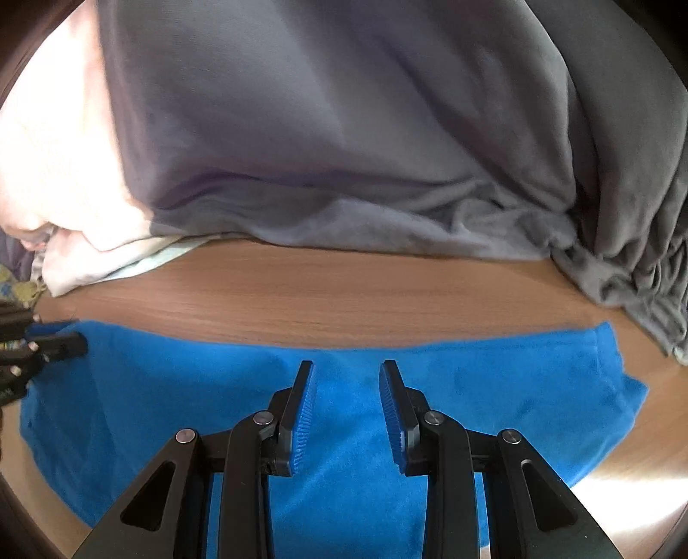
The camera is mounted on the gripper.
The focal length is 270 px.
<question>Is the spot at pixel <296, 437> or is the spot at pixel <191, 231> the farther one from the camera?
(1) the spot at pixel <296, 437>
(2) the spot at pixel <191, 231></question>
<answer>(2) the spot at pixel <191, 231></answer>
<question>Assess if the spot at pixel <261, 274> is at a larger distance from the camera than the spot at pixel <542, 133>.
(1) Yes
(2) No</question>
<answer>(1) Yes</answer>
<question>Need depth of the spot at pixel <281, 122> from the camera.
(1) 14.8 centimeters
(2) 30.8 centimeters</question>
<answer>(1) 14.8 centimeters</answer>
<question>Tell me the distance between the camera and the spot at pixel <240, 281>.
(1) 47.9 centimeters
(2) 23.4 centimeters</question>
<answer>(2) 23.4 centimeters</answer>
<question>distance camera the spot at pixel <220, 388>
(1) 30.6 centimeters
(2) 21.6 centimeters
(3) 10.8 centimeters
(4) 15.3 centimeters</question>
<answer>(4) 15.3 centimeters</answer>
